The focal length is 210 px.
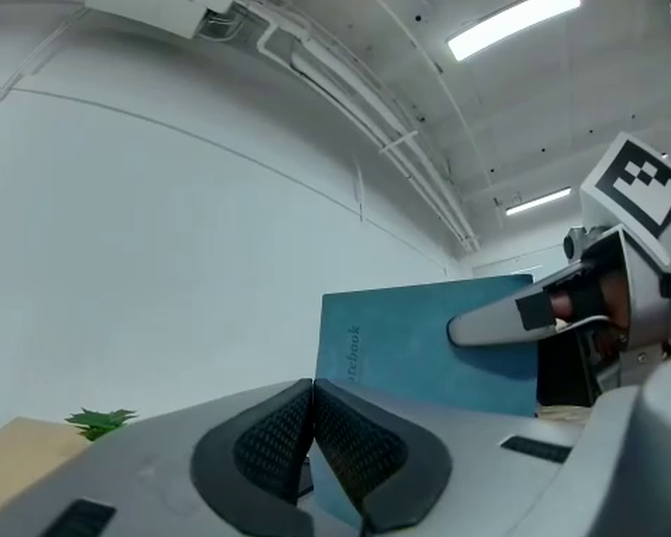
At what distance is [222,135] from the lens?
3.323ft

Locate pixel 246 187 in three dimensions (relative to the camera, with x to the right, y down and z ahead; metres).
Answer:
(-0.475, -0.449, 1.059)

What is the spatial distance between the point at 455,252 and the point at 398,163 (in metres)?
3.329

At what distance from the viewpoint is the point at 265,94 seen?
4.510 feet

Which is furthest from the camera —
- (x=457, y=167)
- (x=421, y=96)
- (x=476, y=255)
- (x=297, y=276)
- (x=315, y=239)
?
(x=476, y=255)

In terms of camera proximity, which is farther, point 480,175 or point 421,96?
point 480,175

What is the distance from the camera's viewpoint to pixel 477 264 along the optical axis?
4301 millimetres

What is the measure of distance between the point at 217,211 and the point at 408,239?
2.202 metres

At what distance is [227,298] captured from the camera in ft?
2.752

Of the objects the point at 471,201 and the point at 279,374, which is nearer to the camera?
the point at 279,374

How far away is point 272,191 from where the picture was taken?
46.58 inches

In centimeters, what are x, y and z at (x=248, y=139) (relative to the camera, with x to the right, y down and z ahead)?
(-52.4, -81.5, 114.5)

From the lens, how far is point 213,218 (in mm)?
875

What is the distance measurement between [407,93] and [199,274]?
114.80 inches

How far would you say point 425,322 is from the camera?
0.533 feet

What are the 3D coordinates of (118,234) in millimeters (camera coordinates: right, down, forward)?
(-804, -140, 556)

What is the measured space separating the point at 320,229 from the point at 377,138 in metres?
1.058

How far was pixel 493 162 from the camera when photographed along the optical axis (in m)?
3.015

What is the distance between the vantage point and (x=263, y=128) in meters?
1.269

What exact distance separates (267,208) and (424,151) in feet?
6.157

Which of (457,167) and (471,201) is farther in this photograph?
(471,201)

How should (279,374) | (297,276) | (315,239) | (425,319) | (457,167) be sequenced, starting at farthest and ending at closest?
(457,167) → (315,239) → (297,276) → (279,374) → (425,319)

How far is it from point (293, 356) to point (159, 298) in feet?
2.212
